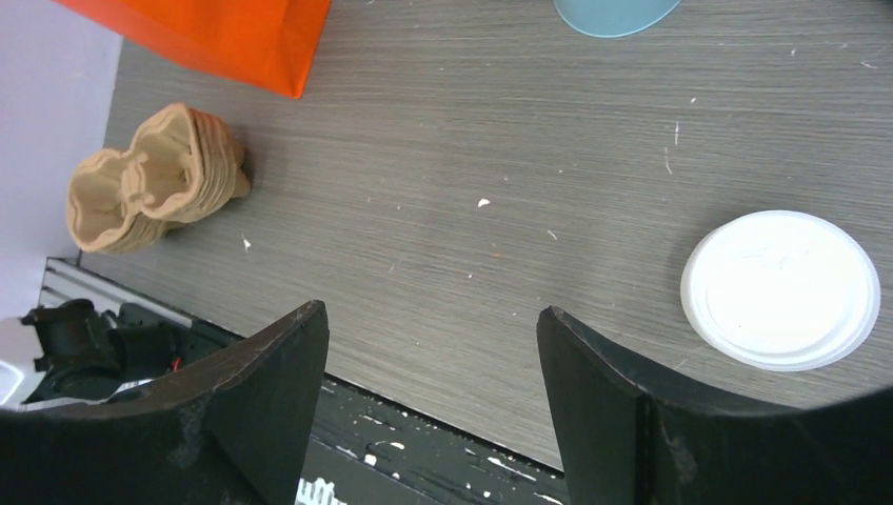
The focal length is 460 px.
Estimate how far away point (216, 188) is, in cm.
44.7
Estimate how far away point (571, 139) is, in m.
0.358
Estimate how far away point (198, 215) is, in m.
0.467
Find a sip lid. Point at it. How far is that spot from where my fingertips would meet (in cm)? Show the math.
Where the fingertips would meet: pixel (431, 313), depth ~ 14.9 cm
Sip lid: pixel (779, 276), depth ~ 26.1 cm
Ahead = object depth - fingertip depth = 26.1 - 14.9 = 11.2 cm
Right of the fingertips ~ 19.9 cm
Down from the fingertips ~ -0.8 cm
Straight-line distance = sqrt(ahead**2 + right**2 + down**2) = sqrt(11.2**2 + 19.9**2 + (-0.8)**2) = 22.8 cm
